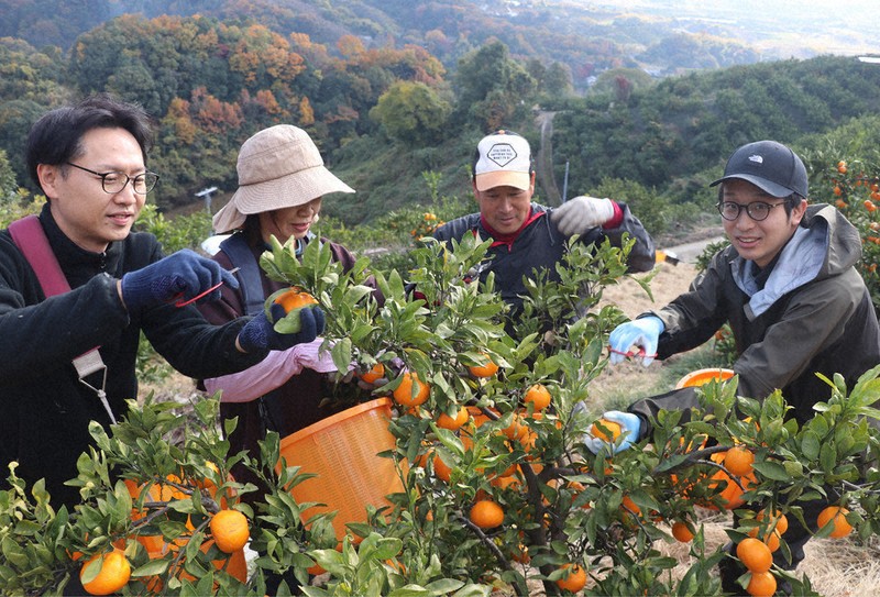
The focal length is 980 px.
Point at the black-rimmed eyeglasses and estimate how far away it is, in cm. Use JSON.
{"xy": [123, 179], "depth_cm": 196.7}
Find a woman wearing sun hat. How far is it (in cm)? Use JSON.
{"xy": [252, 227], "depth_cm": 233.3}
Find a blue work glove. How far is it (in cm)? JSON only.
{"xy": [174, 280], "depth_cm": 174.3}
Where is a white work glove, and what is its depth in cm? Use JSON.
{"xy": [582, 214], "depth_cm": 254.5}
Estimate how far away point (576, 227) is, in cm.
256.7
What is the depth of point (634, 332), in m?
2.215
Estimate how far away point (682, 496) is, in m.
1.842
